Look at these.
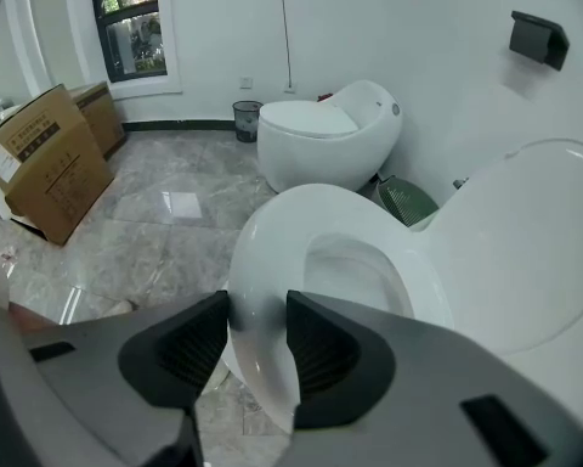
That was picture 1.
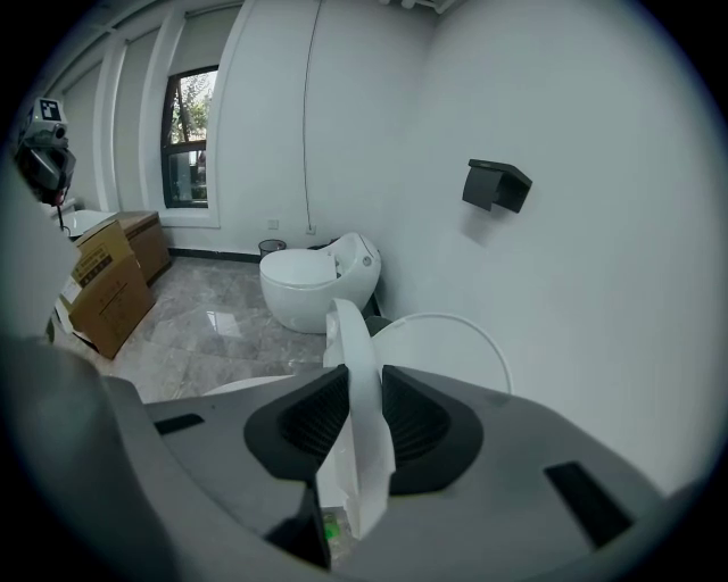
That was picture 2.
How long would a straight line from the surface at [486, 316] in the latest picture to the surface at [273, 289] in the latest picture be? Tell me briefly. Roughly 0.936m.
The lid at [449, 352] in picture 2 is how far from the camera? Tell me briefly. About 0.229m from the camera.
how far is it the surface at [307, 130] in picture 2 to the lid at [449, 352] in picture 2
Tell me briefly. The distance is about 1.596m.
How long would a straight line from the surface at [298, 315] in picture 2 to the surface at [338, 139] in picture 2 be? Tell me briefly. About 1.322m, straight-line.
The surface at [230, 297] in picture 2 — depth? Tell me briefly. 1.157m, roughly.
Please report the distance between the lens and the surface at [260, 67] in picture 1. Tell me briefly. Close to 1.007m.
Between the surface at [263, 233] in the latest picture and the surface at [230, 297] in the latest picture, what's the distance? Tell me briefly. I'd say 0.659m.
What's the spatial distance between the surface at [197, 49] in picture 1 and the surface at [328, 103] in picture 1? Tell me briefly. approx 1.054m
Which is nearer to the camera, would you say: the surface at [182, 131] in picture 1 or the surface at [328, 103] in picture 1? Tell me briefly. It's the surface at [328, 103] in picture 1.
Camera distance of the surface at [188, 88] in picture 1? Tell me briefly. The surface at [188, 88] in picture 1 sits about 1.029m away.
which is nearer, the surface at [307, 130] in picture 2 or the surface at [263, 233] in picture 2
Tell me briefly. The closer one is the surface at [307, 130] in picture 2.
